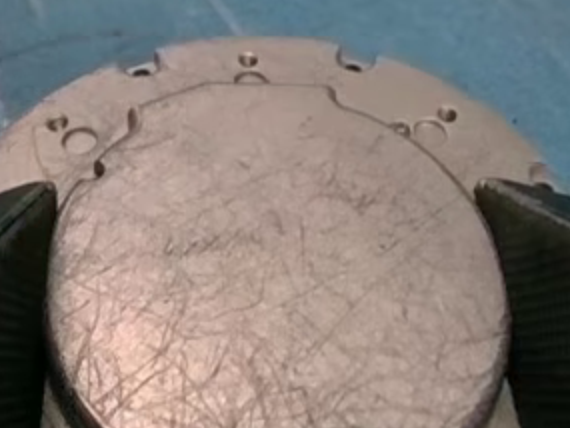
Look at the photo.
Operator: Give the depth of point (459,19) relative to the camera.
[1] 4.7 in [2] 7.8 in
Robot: [2]
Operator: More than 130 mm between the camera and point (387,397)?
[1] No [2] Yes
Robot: [1]
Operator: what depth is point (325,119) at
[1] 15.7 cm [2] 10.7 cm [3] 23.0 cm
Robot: [2]
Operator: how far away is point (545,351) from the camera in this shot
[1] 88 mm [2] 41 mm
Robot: [1]
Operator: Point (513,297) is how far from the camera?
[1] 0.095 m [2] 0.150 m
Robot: [1]
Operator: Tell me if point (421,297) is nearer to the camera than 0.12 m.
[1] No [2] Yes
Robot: [2]
